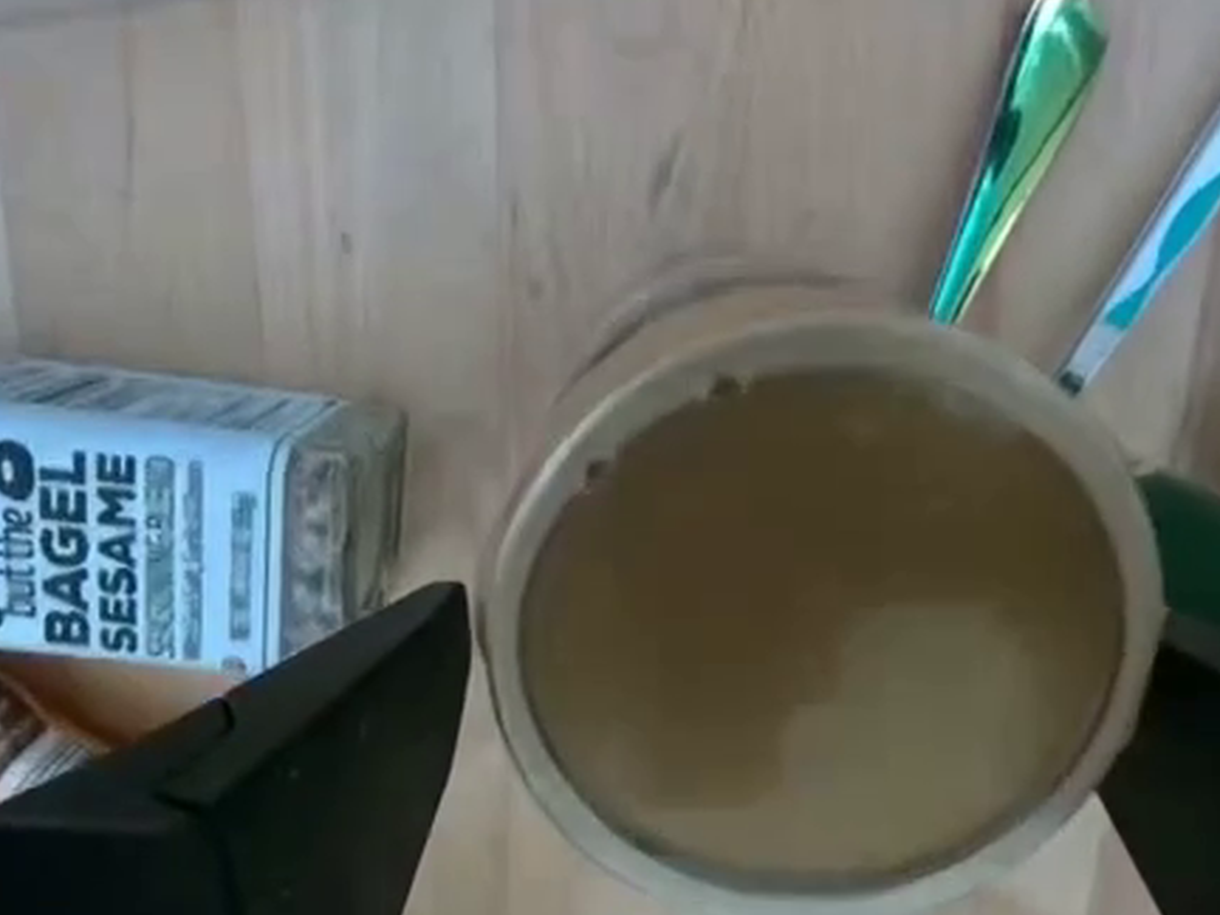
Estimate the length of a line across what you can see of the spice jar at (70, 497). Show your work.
Real size ≈ 4.9 cm
Edges: (56, 652), (83, 368)
Size in pixels = √((83 - 56)² + (652 - 368)²) = 285 px
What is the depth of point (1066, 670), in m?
0.078
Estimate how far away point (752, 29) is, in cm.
16.3
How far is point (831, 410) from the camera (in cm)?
7.1
